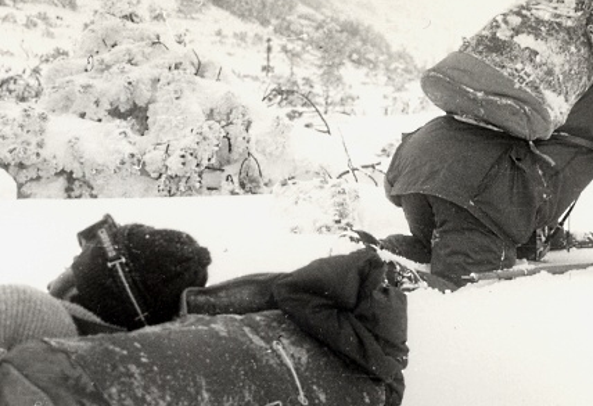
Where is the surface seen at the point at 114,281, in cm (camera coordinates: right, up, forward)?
(-41, -18, 188)

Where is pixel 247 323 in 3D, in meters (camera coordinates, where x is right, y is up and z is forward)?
(-0.11, -0.26, 1.85)

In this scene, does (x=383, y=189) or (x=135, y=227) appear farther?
(x=383, y=189)

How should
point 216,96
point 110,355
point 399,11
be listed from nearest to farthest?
1. point 110,355
2. point 399,11
3. point 216,96

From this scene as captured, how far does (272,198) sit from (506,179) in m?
0.98

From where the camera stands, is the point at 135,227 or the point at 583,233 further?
the point at 583,233

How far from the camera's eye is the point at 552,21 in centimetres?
343

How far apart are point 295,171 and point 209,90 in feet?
1.98

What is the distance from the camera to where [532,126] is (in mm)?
3437

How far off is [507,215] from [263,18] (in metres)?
1.29

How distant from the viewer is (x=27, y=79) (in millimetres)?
3817

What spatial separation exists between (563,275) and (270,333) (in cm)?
181

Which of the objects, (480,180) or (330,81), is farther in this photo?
(330,81)

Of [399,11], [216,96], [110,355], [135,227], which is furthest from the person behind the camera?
[216,96]

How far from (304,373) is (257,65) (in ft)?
8.48

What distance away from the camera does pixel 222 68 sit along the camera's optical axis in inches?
167

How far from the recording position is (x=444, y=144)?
3.57 metres

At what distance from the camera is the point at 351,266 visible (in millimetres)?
1916

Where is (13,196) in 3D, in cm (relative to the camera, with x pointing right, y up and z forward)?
(-127, 3, 375)

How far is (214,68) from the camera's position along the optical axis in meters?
4.24

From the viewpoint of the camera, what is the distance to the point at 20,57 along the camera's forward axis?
11.7 ft

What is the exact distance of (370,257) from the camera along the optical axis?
6.43ft

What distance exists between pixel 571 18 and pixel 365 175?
135cm
